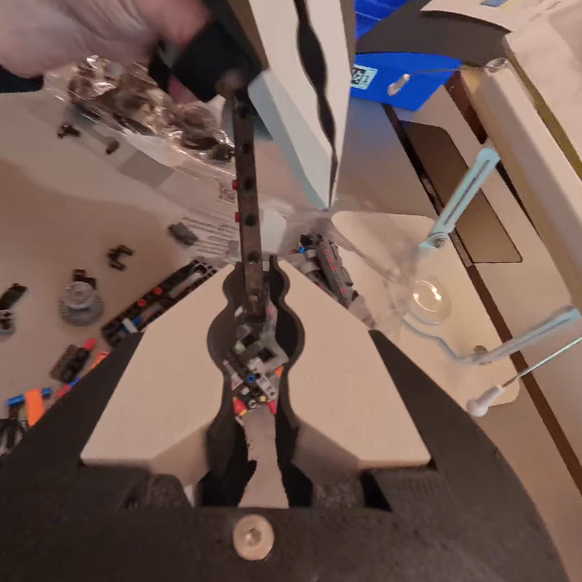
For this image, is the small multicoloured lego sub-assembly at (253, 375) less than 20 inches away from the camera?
yes
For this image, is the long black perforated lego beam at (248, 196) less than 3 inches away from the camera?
no
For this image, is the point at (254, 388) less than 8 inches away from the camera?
no
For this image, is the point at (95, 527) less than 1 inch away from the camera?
no
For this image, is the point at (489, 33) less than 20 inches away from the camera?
yes
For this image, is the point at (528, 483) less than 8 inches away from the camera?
no
